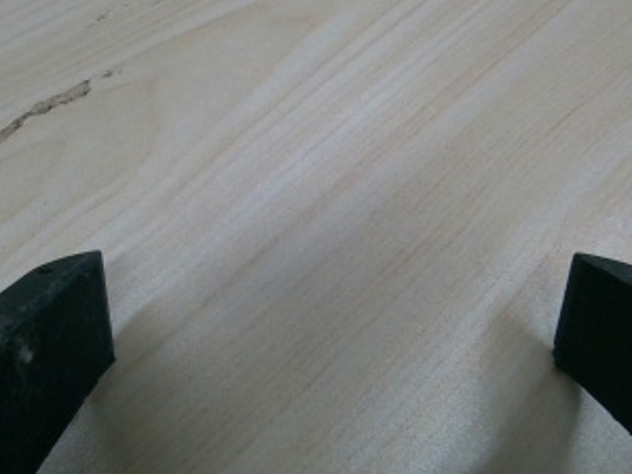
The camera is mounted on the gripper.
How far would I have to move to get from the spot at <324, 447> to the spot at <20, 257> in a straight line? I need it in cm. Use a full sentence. Measured point to point, the spot at <324, 447> and the spot at <20, 257> are 8.4 cm apart.
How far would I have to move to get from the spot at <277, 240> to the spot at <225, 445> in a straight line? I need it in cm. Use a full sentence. Measured point to point, the spot at <277, 240> and the spot at <225, 445> are 4.8 cm apart.
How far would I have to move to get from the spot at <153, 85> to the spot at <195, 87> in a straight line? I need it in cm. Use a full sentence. Measured point to point, the spot at <153, 85> and the spot at <195, 87> are 1.2 cm apart.
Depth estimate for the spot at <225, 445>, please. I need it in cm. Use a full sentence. From the viewpoint of this photo, the spot at <225, 445> is 9.4 cm away.
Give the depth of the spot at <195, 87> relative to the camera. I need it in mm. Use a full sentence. The spot at <195, 87> is at a depth of 132 mm.
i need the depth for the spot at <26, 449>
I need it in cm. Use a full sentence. From the viewpoint of this photo, the spot at <26, 449> is 6.2 cm away.
